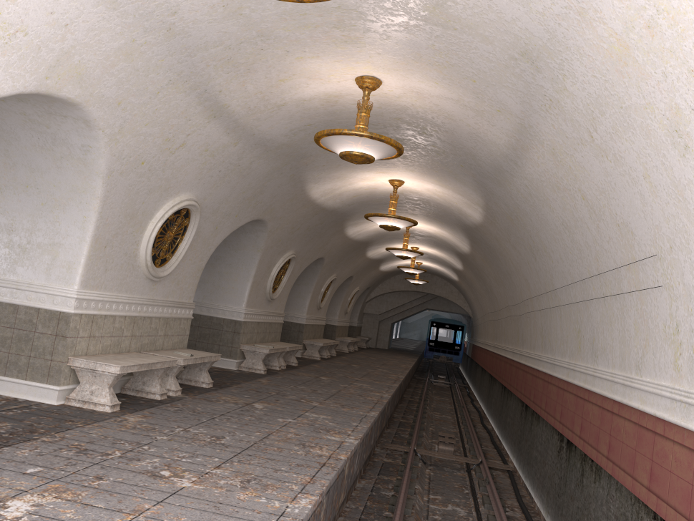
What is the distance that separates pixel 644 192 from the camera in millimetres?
4694

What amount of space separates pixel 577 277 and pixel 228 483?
4.76 meters

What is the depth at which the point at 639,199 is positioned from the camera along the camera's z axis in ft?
15.9

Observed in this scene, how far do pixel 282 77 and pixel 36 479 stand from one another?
460 cm

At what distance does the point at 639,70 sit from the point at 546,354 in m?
6.82

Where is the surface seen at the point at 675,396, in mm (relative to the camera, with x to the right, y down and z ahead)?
(2319, 962, 4482)

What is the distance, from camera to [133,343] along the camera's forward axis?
27.0 ft

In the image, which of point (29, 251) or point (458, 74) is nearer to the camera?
point (458, 74)

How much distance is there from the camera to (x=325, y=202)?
504 inches

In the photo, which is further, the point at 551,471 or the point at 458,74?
the point at 551,471

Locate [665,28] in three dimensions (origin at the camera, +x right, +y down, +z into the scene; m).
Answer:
(1.69, -1.23, 3.38)

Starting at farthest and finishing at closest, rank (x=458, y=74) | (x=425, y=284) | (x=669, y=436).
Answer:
(x=425, y=284), (x=458, y=74), (x=669, y=436)

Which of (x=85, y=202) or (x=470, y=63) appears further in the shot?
(x=85, y=202)

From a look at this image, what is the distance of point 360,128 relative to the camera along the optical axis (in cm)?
699

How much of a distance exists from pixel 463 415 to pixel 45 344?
46.6 feet

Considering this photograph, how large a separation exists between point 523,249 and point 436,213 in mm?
3999

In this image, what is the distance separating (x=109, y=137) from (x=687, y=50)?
16.4ft

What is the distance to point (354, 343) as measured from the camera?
89.7 feet

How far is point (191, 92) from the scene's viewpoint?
6.51 meters

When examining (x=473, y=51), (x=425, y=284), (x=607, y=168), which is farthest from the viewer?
(x=425, y=284)

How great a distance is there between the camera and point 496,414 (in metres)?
17.0

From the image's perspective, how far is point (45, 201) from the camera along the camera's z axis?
680 centimetres

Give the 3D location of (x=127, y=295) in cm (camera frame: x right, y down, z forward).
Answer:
(-273, 44, 788)
